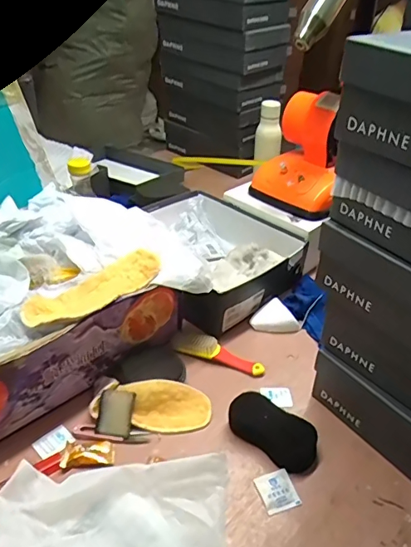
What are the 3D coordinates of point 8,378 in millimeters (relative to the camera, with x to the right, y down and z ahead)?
(-235, 127, 590)

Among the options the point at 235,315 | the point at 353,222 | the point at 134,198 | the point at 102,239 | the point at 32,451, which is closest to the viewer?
the point at 353,222

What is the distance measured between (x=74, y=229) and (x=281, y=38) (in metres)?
0.708

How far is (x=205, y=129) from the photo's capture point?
4.331ft

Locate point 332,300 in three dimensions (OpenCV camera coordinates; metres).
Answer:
(0.163, 0.034, 0.593)

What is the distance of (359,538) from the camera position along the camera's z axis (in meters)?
0.533

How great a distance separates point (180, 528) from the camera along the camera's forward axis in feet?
1.441

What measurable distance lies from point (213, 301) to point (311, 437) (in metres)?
0.258

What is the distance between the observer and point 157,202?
3.350 feet

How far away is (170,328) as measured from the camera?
30.11 inches

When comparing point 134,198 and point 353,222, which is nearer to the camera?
point 353,222

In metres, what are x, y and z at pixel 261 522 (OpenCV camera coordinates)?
(0.067, 0.296, 0.550)

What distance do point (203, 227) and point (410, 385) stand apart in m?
0.607

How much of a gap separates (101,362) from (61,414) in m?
0.091

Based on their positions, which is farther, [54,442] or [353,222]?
[54,442]

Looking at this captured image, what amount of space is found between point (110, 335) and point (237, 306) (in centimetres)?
22.8

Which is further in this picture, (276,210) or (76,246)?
(276,210)

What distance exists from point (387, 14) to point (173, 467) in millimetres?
1651

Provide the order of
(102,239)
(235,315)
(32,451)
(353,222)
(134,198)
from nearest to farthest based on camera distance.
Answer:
(353,222)
(32,451)
(102,239)
(235,315)
(134,198)

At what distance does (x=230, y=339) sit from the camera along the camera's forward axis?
793mm

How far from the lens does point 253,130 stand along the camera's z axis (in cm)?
120.1

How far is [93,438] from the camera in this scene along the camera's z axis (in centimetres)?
63.3

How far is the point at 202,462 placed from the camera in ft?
1.520
